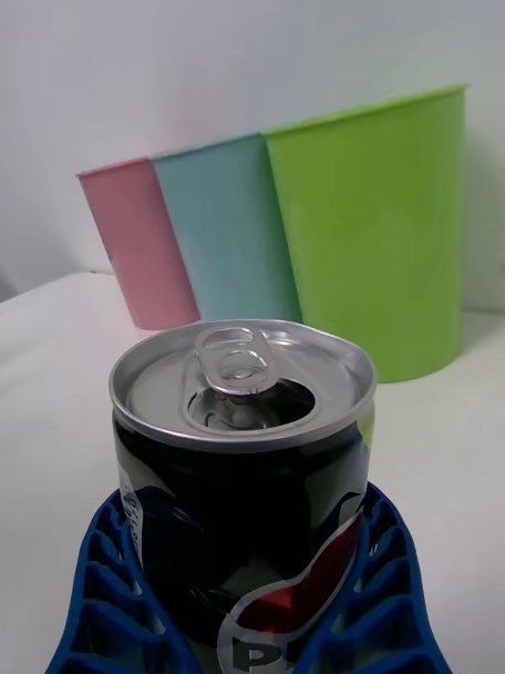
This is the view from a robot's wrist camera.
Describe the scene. A dark soda can with a silver top sits between blue gripper fingers in the foreground. Behind it, pink, light blue and green containers stand in a row on a white surface against a pale wall.
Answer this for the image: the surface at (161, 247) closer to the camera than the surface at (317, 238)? nope
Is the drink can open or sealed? Open
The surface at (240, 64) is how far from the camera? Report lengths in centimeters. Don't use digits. fifty-two centimetres
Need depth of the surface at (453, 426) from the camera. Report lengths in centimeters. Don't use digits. thirty-three centimetres
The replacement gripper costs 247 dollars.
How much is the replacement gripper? 247 dollars
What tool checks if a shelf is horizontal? A spirit level
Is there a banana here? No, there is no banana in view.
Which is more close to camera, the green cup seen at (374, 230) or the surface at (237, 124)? the green cup seen at (374, 230)
